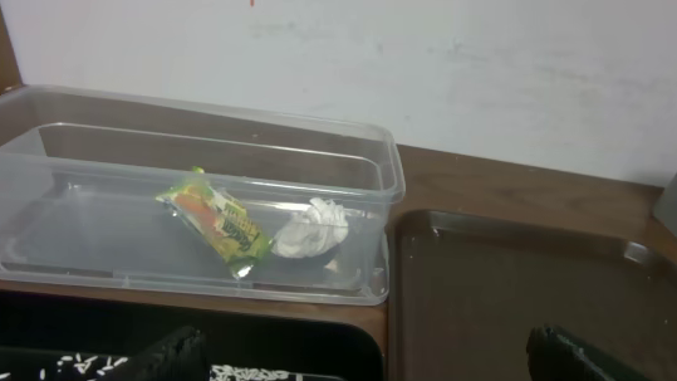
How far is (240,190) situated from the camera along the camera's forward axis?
274 millimetres

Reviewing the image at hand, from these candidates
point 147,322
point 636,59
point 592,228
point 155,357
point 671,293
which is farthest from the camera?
point 636,59

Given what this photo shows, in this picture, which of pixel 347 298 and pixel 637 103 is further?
pixel 637 103

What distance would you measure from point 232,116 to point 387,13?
0.855ft

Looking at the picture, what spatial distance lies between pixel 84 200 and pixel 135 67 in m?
0.382

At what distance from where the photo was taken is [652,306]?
1.160 ft

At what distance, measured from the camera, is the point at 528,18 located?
1.672ft

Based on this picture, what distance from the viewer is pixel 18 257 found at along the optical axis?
1.054 ft

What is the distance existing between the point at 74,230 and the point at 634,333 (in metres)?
0.450

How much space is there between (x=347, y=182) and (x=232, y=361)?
0.204 metres

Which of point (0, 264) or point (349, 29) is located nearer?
point (0, 264)

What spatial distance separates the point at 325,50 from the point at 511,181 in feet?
1.018

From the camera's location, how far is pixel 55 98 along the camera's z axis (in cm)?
38.6

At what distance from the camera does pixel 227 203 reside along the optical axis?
0.925ft

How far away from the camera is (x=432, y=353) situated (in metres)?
0.287

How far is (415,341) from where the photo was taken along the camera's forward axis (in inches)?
11.66

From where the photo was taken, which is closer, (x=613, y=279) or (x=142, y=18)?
(x=613, y=279)

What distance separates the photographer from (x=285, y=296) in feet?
1.051

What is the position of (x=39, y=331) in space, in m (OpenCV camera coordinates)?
(-0.186, 0.088, 0.262)

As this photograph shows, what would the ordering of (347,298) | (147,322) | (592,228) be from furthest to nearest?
(592,228) > (347,298) > (147,322)

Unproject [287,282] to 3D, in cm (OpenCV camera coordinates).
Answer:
(-4.1, 7.3, 32.8)

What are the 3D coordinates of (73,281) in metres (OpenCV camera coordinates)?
(-0.196, 0.067, 0.311)

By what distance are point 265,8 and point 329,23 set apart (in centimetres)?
8.5
